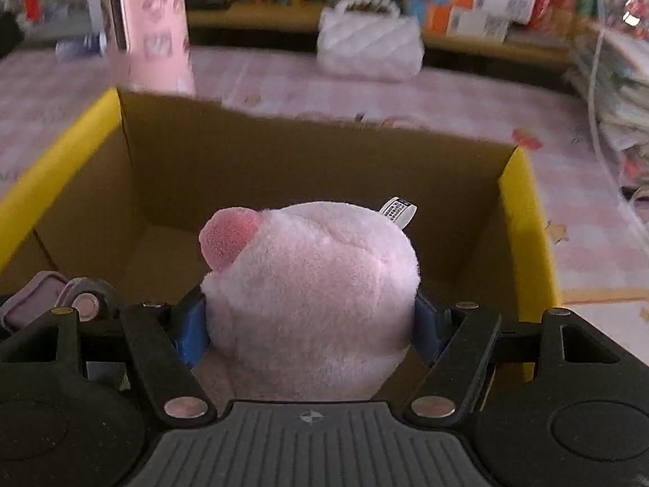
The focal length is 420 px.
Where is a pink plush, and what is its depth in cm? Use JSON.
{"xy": [307, 295], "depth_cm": 9.9}
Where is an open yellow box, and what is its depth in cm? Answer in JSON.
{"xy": [526, 238], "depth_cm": 16.7}
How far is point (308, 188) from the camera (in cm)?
24.2
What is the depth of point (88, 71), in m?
0.505
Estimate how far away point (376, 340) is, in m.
0.100
